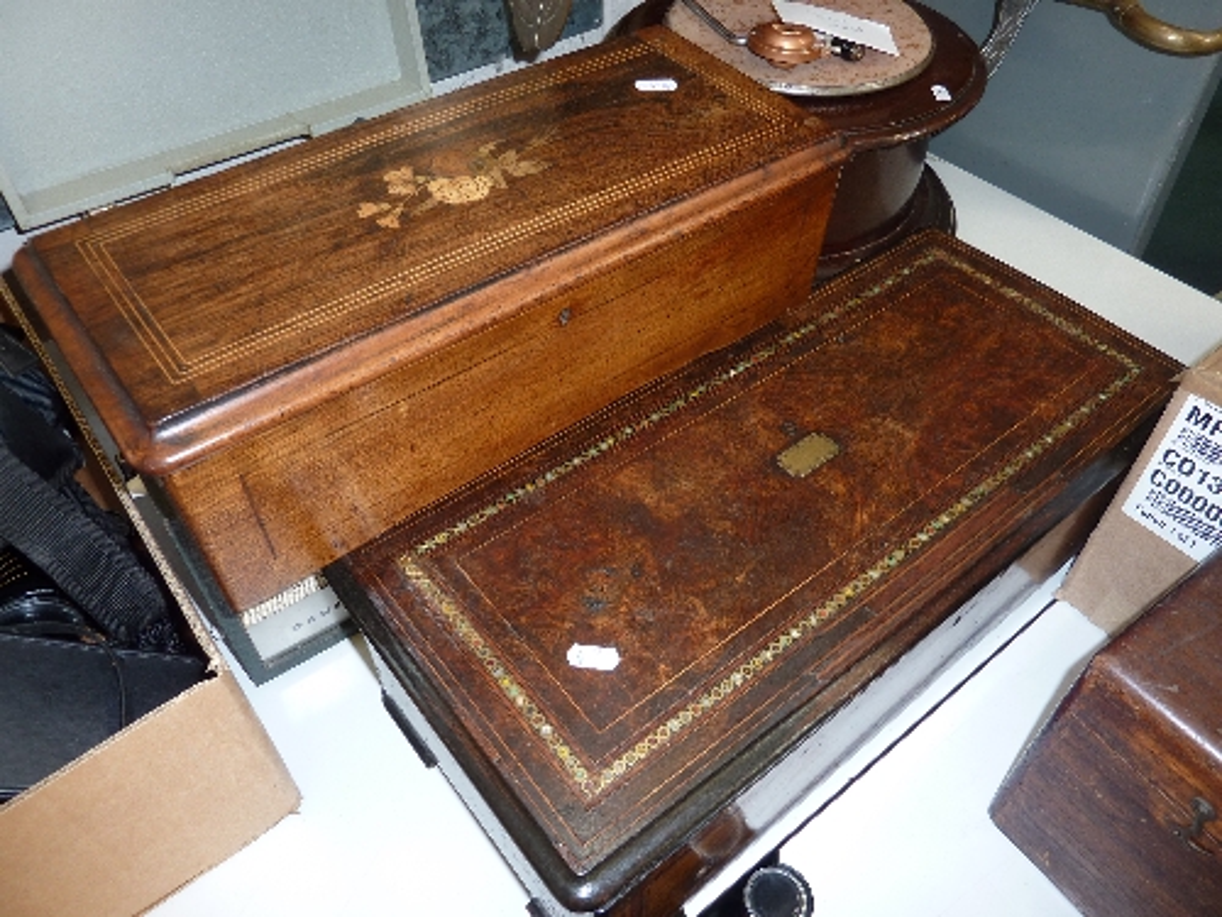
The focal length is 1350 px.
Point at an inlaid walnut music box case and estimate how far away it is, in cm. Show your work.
Location: (426, 294)
Edges: (103, 419), (837, 140)
Size in the image = sqrt((837 - 103)^2 + (419 - 140)^2) = 785 px
Physical size ≈ 45.0 cm
Distance = focal length * physical size / size in the image = 1350 * 45.0 / 785 = 77.4 cm
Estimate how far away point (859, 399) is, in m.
0.877
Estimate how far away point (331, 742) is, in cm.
87.9
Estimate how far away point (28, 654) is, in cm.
78.7
